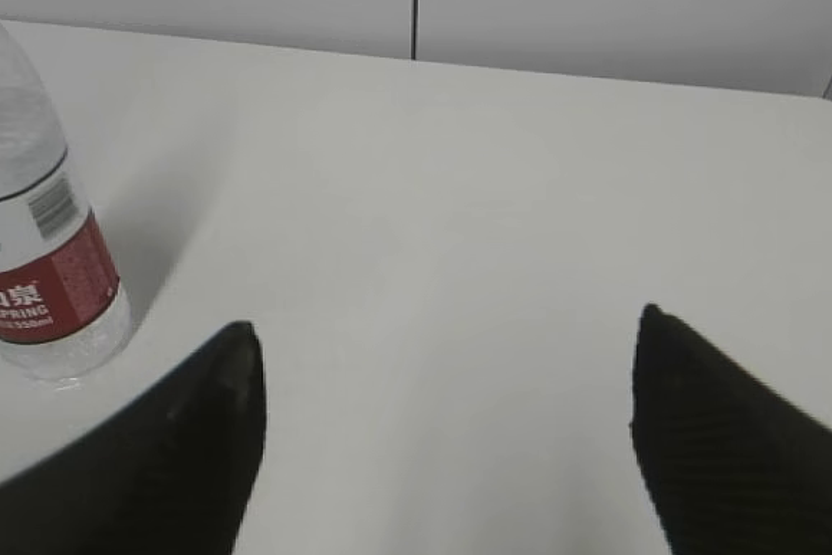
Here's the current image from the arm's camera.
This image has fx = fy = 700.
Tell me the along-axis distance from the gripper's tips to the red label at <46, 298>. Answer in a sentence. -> The remaining forward travel before the fingers are even with the red label at <46, 298> is 184 mm.
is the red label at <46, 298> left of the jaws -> yes
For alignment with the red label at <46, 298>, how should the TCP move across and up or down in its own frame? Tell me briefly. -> You'd move 181 mm left and 95 mm down.
